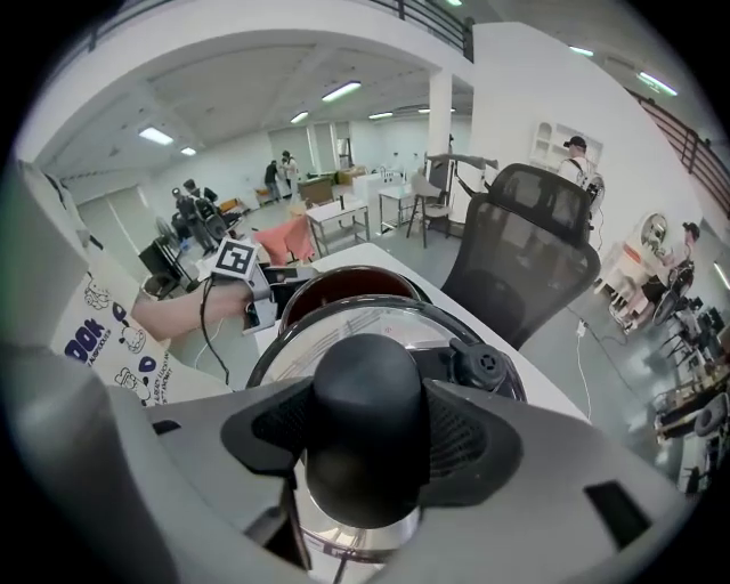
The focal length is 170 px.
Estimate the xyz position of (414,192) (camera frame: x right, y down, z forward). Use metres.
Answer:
(0.530, -1.217, 1.838)

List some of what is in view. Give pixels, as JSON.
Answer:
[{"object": "lid", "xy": [342, 332]}, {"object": "open pot", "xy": [342, 285]}]

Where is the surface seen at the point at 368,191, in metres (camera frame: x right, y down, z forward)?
(-0.022, -2.937, 4.455)

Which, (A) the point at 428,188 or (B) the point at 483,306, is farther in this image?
(A) the point at 428,188

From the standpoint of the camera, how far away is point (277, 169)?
4.92 meters

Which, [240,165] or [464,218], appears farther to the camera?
[240,165]

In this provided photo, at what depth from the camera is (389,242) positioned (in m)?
2.28

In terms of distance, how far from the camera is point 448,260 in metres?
1.93

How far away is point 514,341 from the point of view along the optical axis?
21.26 inches

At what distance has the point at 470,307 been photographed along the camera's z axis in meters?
0.70

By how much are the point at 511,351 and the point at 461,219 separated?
86.38 inches

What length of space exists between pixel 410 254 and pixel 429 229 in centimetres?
77.1

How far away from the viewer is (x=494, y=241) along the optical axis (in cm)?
56.4

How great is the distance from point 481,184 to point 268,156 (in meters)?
6.59

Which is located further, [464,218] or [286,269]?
[464,218]

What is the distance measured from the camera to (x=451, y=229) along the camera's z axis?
219.0 cm

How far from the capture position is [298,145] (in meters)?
4.85

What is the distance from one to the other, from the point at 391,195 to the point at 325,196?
2924 mm
